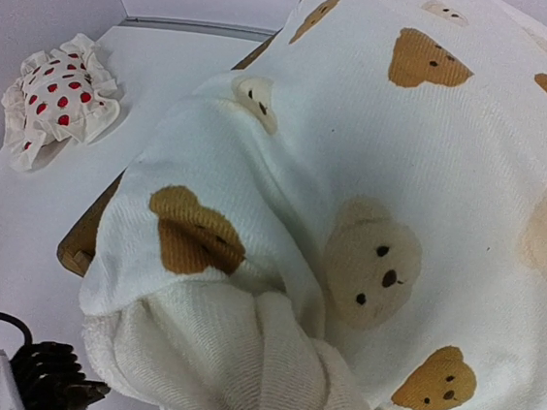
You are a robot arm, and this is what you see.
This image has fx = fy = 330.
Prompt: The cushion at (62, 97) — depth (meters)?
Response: approx. 0.379 m

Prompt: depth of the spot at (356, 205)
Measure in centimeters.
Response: approx. 10.9 cm

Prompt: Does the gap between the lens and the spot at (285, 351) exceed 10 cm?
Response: no

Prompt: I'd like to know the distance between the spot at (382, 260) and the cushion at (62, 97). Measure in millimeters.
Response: approx. 457 mm

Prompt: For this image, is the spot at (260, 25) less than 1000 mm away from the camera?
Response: yes

